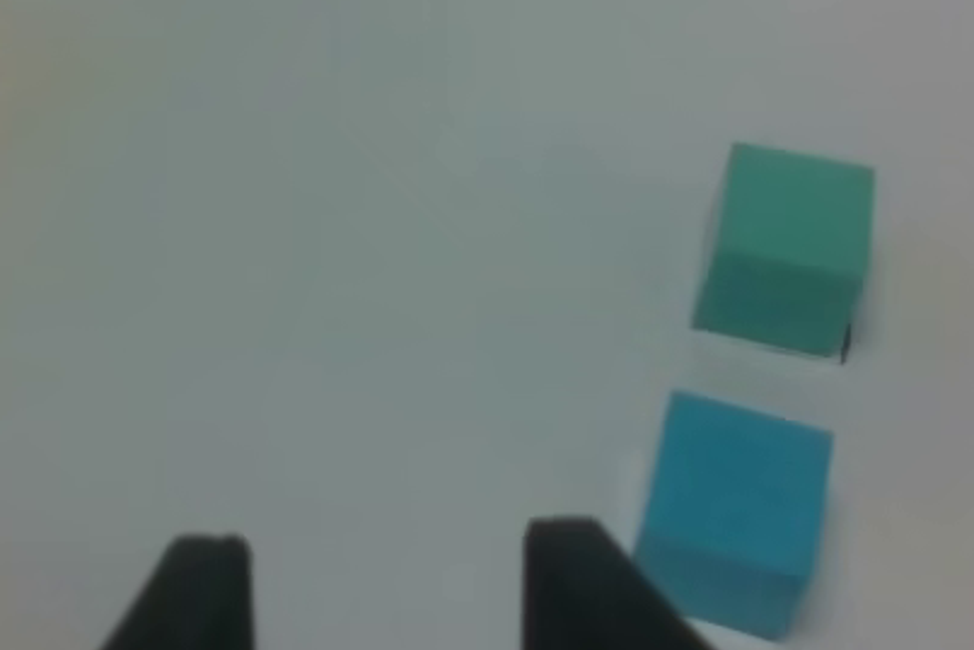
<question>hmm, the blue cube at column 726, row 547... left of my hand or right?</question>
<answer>Right</answer>
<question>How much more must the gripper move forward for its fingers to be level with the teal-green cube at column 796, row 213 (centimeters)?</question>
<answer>26.0cm</answer>
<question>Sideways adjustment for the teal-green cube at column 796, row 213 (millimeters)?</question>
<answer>Right by 130mm</answer>
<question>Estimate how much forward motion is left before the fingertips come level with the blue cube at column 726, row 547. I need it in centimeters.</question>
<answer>17.7cm</answer>
